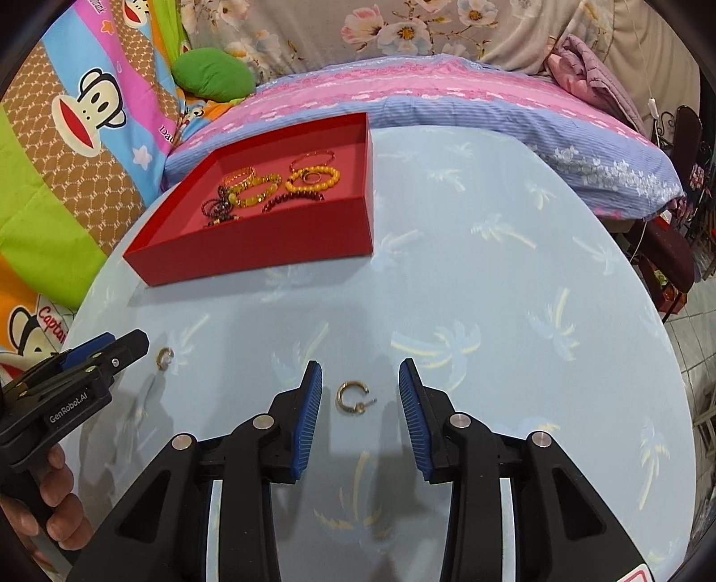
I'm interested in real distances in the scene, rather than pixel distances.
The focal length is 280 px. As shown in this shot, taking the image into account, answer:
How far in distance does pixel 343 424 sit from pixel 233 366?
0.082m

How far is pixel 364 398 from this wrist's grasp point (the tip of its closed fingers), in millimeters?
17

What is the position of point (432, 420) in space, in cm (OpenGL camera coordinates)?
(2.2, -3.7, -7.8)

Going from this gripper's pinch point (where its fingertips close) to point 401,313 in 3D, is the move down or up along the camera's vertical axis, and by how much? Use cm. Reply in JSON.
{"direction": "up", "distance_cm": 2.9}

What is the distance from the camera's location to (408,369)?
0.116m

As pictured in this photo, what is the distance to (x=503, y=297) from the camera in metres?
0.160

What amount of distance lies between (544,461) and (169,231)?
1.197 feet

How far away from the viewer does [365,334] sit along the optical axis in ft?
0.532

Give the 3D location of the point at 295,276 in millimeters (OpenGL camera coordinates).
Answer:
(-47, 18, -201)

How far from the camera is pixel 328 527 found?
100 millimetres

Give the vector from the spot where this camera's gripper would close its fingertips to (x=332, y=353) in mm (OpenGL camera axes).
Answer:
(-17, 6, -29)

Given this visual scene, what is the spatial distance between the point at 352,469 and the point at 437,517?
48 mm

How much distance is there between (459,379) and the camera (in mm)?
136

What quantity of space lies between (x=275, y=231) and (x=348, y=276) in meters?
0.060

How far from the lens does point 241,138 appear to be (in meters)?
0.423

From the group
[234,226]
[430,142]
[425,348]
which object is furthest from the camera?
[430,142]

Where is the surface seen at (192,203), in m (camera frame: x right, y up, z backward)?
(-0.220, 0.129, -0.300)

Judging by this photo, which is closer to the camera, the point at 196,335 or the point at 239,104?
the point at 196,335

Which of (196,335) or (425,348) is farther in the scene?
(196,335)

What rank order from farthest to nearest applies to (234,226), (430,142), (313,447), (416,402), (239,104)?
(239,104)
(430,142)
(234,226)
(313,447)
(416,402)

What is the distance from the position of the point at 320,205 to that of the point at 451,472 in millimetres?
155

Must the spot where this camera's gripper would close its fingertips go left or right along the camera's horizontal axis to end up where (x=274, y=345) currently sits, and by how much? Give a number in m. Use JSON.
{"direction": "left", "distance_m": 0.054}

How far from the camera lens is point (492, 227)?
0.655 feet

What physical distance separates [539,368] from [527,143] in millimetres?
443

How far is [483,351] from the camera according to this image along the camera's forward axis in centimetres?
14.2

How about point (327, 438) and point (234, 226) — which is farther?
point (234, 226)

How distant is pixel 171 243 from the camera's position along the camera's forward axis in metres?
0.185
